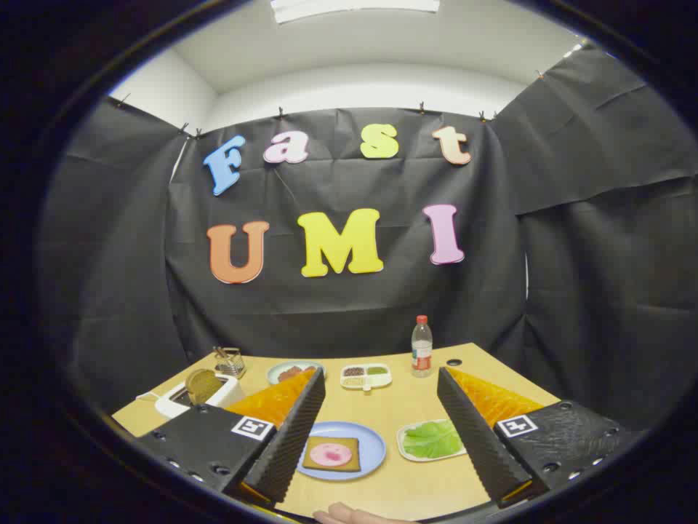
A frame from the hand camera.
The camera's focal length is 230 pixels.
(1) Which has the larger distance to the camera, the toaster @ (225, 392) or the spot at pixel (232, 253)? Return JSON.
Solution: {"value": "spot at pixel (232, 253)"}
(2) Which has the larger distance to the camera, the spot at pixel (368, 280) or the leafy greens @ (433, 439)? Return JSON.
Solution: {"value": "spot at pixel (368, 280)"}
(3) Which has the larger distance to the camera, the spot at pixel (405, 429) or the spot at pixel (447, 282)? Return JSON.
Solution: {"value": "spot at pixel (447, 282)"}
